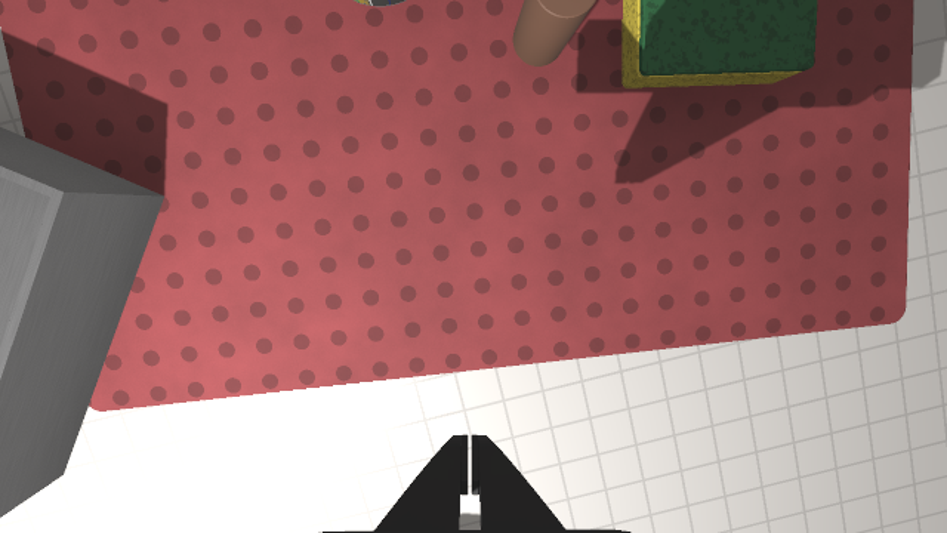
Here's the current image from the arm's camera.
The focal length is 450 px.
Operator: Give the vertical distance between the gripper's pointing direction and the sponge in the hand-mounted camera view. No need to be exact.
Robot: 6in up in the tool frame.
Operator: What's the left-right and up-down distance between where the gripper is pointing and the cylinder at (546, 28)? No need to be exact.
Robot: 1in right and 6in up in the gripper's own frame.
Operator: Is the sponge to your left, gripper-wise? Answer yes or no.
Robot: no
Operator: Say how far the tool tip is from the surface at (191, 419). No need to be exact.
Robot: Around 9in to the surface at (191, 419).
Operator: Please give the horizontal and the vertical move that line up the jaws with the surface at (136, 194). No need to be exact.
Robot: Roughly 7in left and 3in up.
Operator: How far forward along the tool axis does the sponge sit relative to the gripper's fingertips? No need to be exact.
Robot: Approx. 5in.
